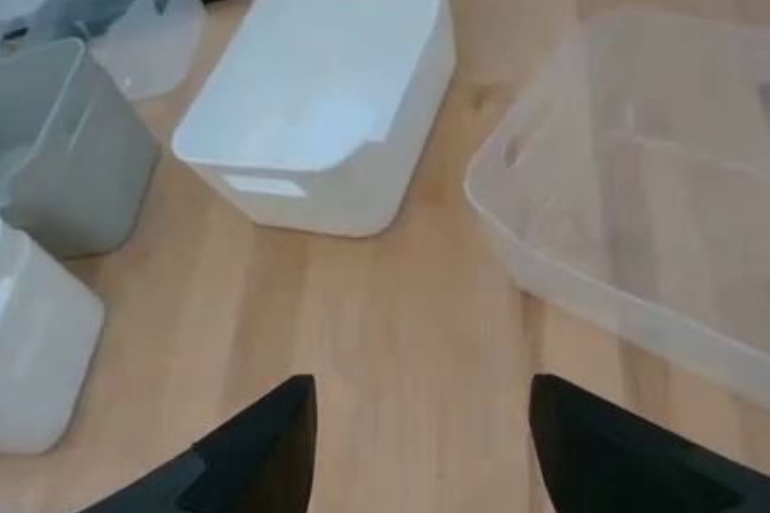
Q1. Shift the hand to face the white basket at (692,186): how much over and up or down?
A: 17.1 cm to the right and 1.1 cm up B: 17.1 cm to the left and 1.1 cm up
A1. A: 17.1 cm to the right and 1.1 cm up

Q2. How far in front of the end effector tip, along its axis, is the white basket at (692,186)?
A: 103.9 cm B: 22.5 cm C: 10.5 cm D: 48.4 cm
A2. B: 22.5 cm

